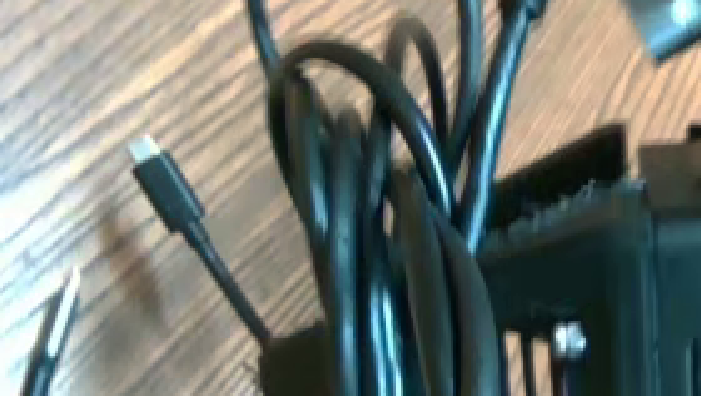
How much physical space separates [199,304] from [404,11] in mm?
173

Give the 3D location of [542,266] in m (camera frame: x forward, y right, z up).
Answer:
(0.130, 0.031, -0.011)

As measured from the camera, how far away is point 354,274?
0.436 feet

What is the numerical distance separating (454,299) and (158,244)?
20.9cm

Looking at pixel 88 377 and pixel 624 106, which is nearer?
pixel 88 377

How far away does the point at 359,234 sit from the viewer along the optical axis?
136 mm

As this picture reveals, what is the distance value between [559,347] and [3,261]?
19.9cm

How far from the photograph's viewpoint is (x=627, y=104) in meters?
0.453

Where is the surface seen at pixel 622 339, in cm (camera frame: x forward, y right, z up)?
(12.3, 4.3, -2.2)

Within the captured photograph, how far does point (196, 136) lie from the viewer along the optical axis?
12.42 inches

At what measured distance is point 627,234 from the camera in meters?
0.121

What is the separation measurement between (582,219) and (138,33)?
22.9 centimetres

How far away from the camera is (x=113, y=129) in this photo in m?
0.301

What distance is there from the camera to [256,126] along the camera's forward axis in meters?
0.330

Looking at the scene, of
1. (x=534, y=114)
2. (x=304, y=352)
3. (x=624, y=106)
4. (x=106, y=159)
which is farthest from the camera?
(x=624, y=106)

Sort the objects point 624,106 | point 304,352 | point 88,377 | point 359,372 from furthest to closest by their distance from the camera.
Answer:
point 624,106
point 88,377
point 304,352
point 359,372

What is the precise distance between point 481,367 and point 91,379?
207 mm

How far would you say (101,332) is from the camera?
27.8 cm

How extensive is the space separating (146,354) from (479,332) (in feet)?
0.680

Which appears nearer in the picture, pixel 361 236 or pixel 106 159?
pixel 361 236

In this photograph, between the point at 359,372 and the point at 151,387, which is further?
the point at 151,387

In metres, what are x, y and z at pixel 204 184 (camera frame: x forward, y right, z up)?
(0.312, -0.052, 0.005)

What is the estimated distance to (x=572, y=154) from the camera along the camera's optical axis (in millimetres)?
211
